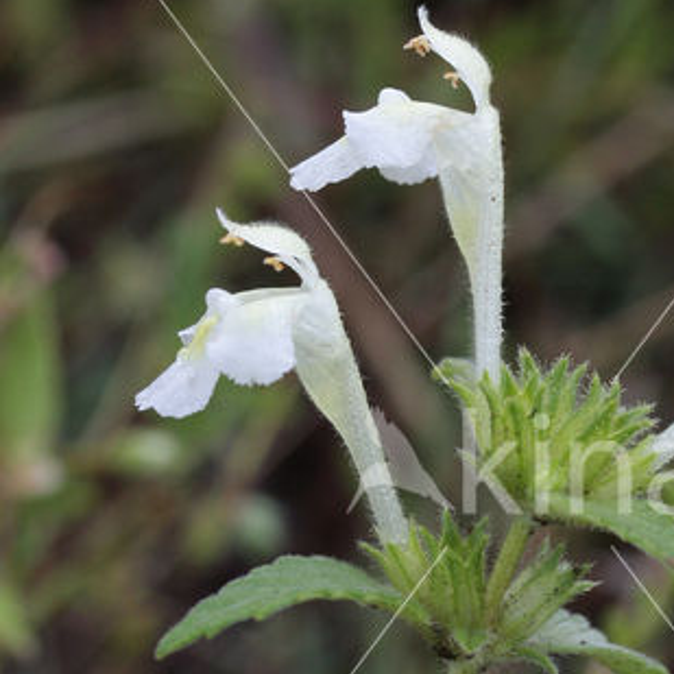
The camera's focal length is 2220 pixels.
How long is the hairy flower tube at (x=443, y=160) in reality?
That's around 1 inch.

